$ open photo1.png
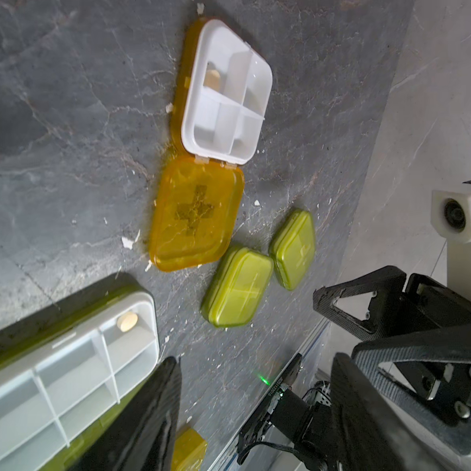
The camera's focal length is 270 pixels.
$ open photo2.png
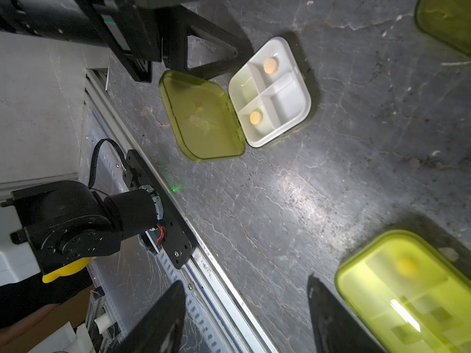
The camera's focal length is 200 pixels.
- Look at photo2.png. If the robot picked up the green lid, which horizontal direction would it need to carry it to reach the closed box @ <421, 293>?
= right
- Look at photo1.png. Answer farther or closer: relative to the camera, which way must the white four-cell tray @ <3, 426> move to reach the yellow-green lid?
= farther
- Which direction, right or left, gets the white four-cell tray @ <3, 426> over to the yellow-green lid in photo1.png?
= right
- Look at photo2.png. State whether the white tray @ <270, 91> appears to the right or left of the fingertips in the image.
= right
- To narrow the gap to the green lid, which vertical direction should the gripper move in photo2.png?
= up
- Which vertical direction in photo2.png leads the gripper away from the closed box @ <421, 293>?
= up
